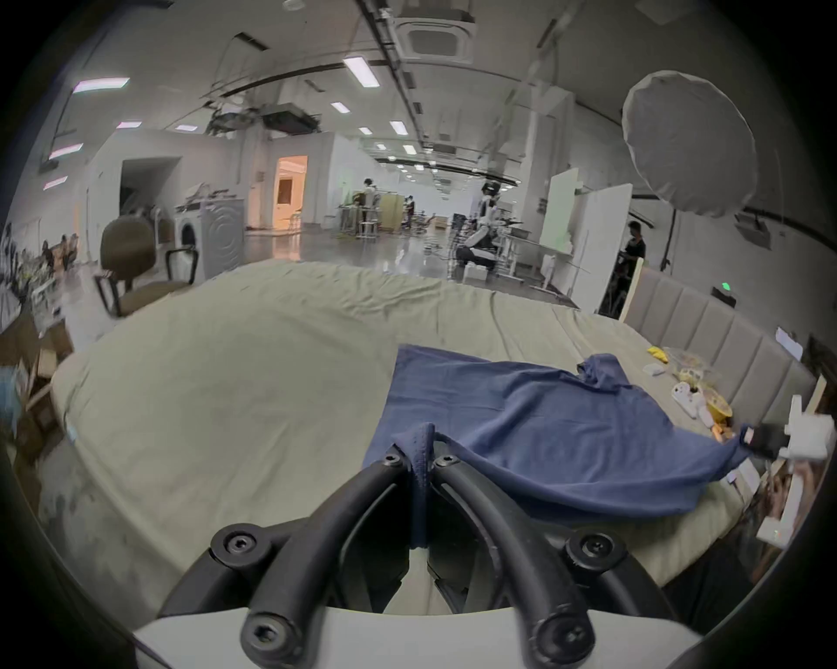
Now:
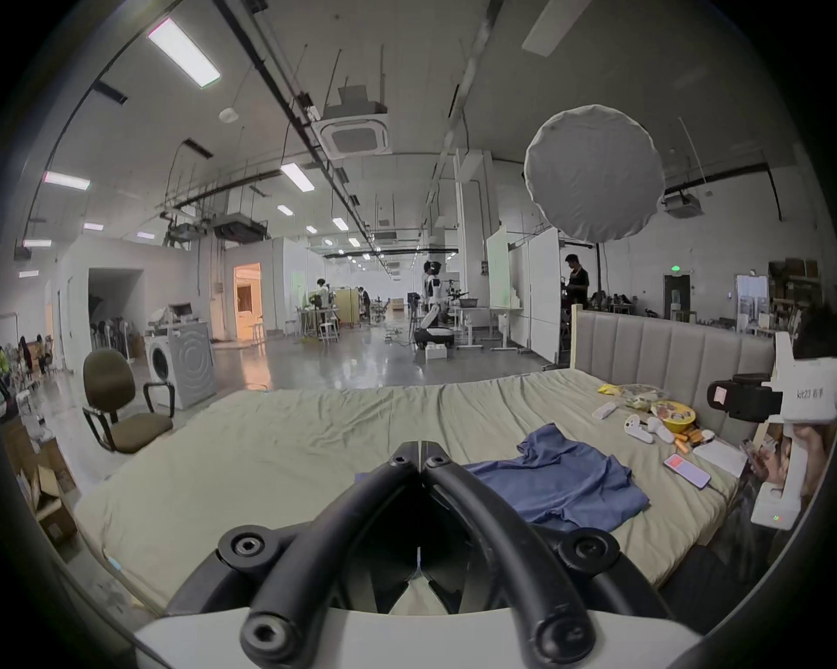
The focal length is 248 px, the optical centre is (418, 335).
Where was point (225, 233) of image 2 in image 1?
[273, 123]
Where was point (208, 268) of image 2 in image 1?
[250, 158]
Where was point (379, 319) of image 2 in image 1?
[419, 231]
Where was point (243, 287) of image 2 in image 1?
[285, 180]
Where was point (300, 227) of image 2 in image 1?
[353, 127]
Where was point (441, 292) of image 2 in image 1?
[494, 215]
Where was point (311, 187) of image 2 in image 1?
[375, 83]
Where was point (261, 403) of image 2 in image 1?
[292, 269]
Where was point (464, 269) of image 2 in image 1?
[522, 200]
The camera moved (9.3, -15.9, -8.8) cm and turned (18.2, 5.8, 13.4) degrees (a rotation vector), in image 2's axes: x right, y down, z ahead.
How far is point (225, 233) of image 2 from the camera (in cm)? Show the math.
Same point in image 1: (273, 123)
Lens distortion: too large to triangulate
Depth ~ 514.9 cm
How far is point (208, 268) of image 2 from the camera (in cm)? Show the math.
Same point in image 1: (250, 158)
Lens distortion: too large to triangulate
Depth ~ 541.7 cm
